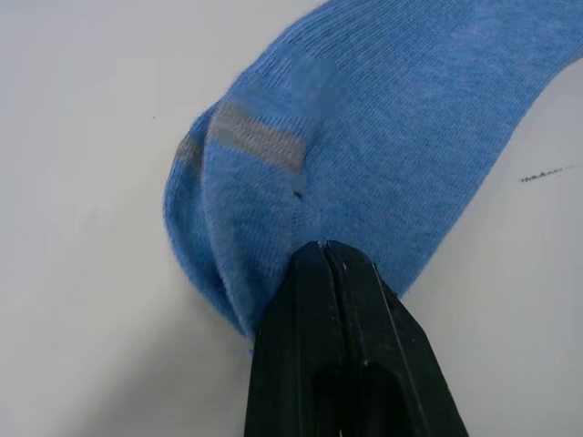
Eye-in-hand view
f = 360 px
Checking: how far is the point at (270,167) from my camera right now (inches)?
3.6 in
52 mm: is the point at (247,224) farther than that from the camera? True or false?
true
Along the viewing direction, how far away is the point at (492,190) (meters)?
0.112 m
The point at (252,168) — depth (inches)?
3.5 in
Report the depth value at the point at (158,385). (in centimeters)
9.0 cm
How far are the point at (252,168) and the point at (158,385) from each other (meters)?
0.059 m
